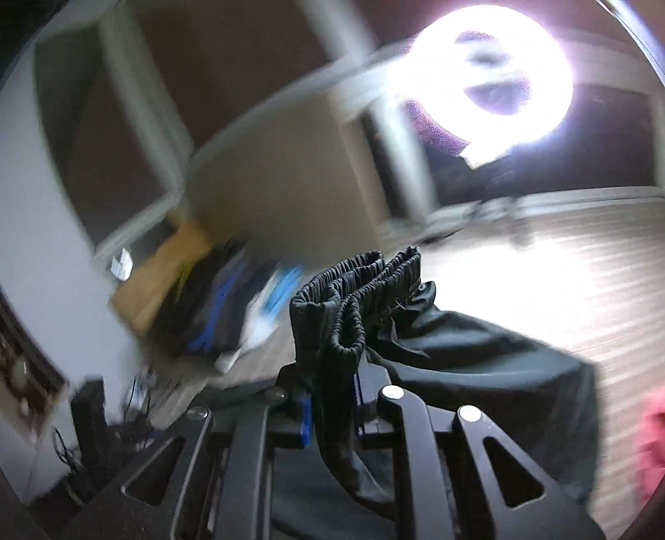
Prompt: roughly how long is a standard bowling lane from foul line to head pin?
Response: about 18 metres (60 feet)

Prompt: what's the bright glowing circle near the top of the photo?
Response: it's a ring light that's switched on.

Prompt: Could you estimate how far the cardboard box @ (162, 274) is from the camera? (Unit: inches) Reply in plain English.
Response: From the viewpoint of this photo, the cardboard box @ (162, 274) is 26.4 inches away.

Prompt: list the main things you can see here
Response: black gripper, dark gathered fabric, lit lamp, pile of clothes, brown panel, pink item

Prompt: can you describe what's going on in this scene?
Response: a black gripper is holding up a dark piece of fabric by its gathered elastic edge, with the rest draped over a pale surface. a bright light shines from behind, and a blurry pile of dark, blue and white fabric sits off to the left. something pink peeks in at the right edge.

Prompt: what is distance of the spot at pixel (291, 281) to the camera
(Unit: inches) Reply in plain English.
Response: The depth of the spot at pixel (291, 281) is 25.1 inches.

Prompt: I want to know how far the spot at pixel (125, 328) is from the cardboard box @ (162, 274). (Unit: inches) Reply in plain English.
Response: The distance separating the spot at pixel (125, 328) and the cardboard box @ (162, 274) is roughly 8.5 inches.

